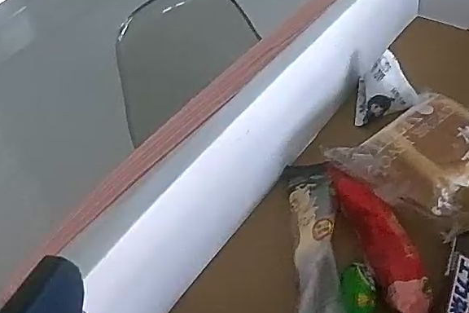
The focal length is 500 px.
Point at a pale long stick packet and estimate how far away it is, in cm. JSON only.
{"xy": [312, 255], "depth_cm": 29.3}
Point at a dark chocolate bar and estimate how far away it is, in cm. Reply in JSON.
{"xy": [464, 277], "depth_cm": 27.4}
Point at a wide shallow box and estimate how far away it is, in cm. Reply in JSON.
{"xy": [251, 117], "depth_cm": 30.2}
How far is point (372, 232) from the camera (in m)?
0.30
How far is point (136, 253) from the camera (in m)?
0.24
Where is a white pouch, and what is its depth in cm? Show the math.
Pixel: (378, 88)
Edges: (356, 103), (404, 75)
Size in the image = √((404 − 356)² + (103 − 75)²) = 56 px
Actual size ≈ 4.6 cm
Depth = focal length × actual size / size in the image = 500 × 4.6 / 56 = 41.1 cm
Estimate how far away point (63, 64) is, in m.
1.41
